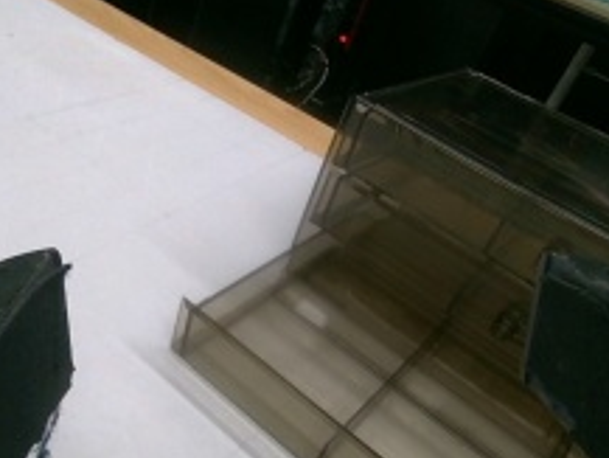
- what is distance of the point at [228, 150] to the camera
- 42.0 cm.
- From where this photo was taken, how far away is the point at [585, 290]?
- 9.0 cm.
- Where along the depth axis is the point at [430, 9], counting from the camera?
- 176.9 cm.
- distance from camera to the point at [312, 220]?
- 30.3 cm.
- Guess how far the point at [96, 192] is from the lens.
- 33.1 cm.
